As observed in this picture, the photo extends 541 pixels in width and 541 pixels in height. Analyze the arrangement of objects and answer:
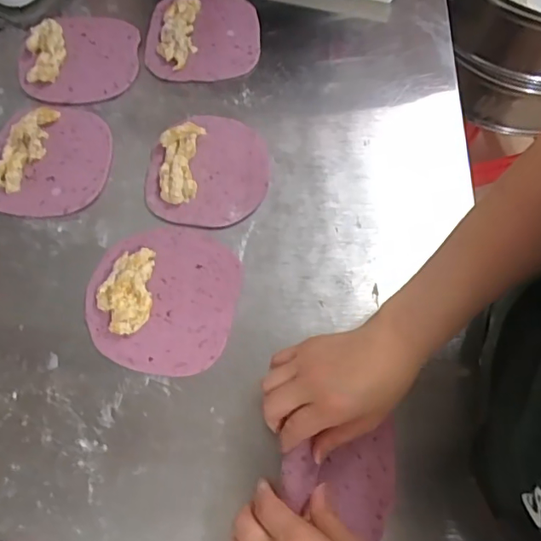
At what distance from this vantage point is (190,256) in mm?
507

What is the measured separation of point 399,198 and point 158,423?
33.0 cm

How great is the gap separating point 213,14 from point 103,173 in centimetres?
25.5

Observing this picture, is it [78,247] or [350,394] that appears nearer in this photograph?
[350,394]

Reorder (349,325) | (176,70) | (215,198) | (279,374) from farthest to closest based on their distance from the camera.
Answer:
(176,70) > (215,198) > (349,325) > (279,374)

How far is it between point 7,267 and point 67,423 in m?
0.171

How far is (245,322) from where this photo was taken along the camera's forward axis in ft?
1.579

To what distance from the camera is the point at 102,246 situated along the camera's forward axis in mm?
515

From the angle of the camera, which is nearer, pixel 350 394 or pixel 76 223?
pixel 350 394

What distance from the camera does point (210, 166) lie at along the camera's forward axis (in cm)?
55.1

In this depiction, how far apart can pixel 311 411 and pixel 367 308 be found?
0.474 feet

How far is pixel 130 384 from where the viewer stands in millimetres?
458

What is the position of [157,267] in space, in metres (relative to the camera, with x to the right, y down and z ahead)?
(-0.112, -0.002, 0.498)

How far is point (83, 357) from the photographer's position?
1.526ft

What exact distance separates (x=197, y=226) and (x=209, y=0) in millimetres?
321

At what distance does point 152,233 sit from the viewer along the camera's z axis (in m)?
0.515

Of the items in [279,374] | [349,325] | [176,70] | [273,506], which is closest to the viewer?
[273,506]

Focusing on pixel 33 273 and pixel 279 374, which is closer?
pixel 279 374

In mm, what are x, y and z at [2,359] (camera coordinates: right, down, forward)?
(-249, 83, 462)

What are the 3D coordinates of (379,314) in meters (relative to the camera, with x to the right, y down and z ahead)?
(0.087, 0.035, 0.406)

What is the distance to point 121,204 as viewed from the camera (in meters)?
0.528

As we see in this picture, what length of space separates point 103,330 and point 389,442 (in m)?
0.281

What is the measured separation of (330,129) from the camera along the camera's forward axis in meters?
0.584
